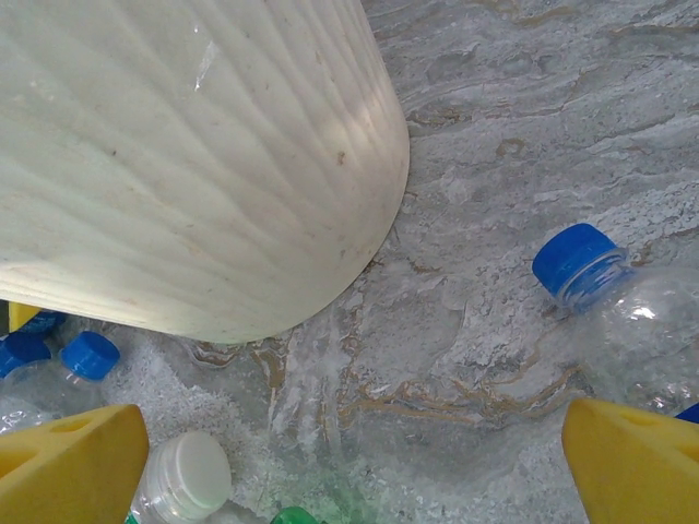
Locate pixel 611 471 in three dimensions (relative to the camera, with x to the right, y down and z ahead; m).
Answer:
(0.048, 0.039, 0.078)

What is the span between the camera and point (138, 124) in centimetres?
10.9

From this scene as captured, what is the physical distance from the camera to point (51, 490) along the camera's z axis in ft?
0.220

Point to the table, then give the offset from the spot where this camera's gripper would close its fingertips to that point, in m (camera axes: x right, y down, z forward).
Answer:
(524, 109), offset (0.095, -0.120, 0.140)

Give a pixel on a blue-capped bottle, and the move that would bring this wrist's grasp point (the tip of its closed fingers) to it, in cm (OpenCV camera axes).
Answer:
(579, 264), offset (8.4, -3.5, 6.5)

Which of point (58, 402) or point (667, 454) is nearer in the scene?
point (667, 454)

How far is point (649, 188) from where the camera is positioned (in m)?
0.191

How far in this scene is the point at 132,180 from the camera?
0.119 meters

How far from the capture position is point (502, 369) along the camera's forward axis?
19.0 centimetres

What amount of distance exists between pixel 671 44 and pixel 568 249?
0.139 metres

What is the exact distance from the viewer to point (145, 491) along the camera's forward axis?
0.635ft

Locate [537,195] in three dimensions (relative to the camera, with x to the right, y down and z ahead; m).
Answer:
(0.093, -0.033, 0.212)

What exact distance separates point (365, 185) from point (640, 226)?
12.3 centimetres

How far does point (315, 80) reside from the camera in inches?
5.63

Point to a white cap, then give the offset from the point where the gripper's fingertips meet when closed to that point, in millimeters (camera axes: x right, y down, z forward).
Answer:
(191, 475), offset (-74, 62, 100)

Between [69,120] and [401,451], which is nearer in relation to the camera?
[69,120]

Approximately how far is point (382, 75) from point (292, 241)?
0.086 metres

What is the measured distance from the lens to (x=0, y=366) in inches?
11.20

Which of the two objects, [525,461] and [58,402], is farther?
[58,402]

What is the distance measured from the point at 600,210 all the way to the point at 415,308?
0.098 meters
